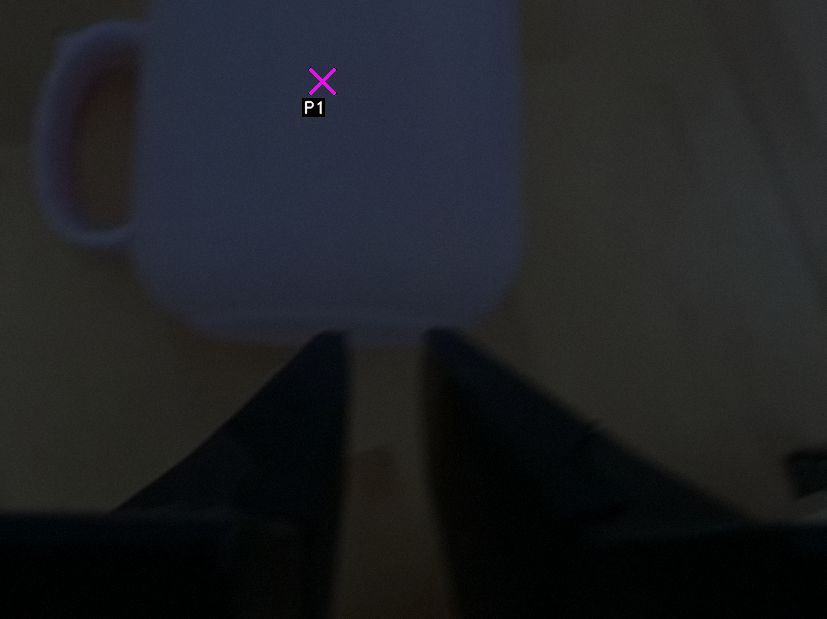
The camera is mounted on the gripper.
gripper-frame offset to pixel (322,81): Left: 0.9 cm / up: 3.4 cm / forward: 3.8 cm
